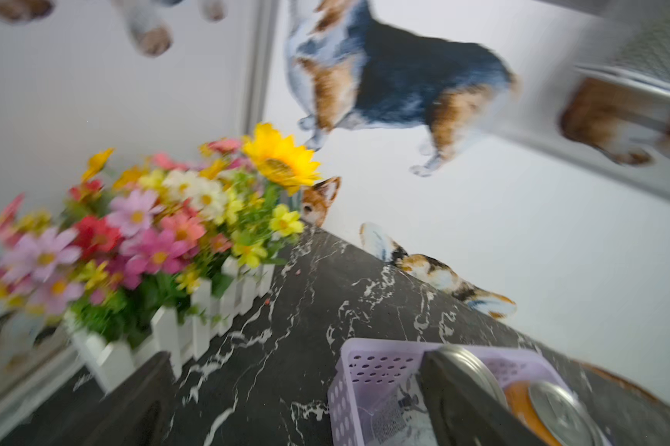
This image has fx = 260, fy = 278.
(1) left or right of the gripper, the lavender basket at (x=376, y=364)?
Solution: I'm going with right.
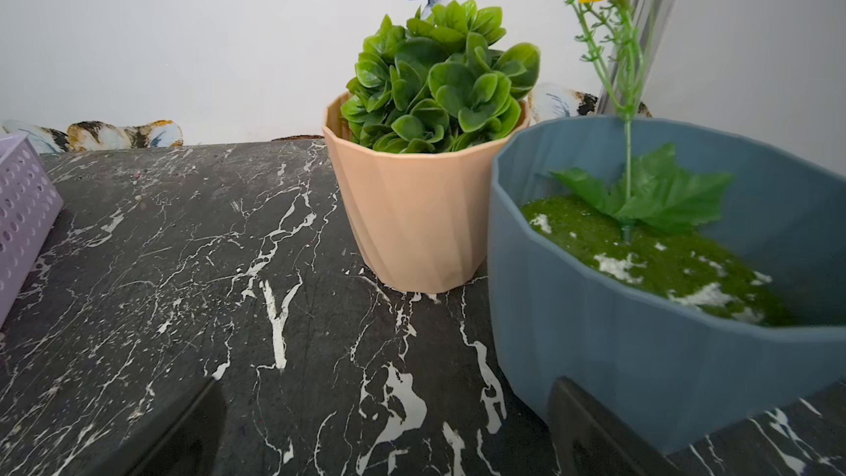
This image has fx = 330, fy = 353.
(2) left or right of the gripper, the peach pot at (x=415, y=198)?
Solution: I'm going with right.
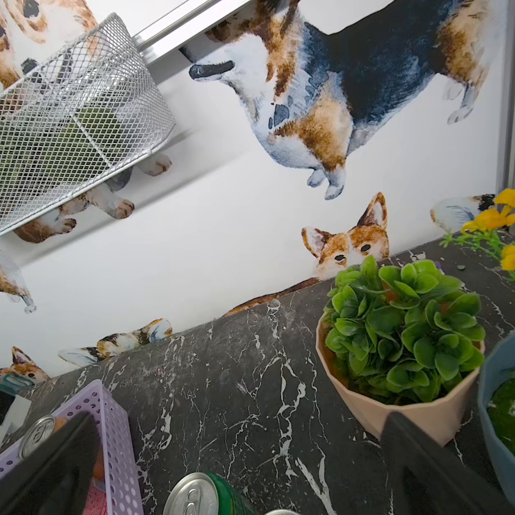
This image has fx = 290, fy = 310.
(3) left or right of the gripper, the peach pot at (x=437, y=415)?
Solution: I'm going with right.
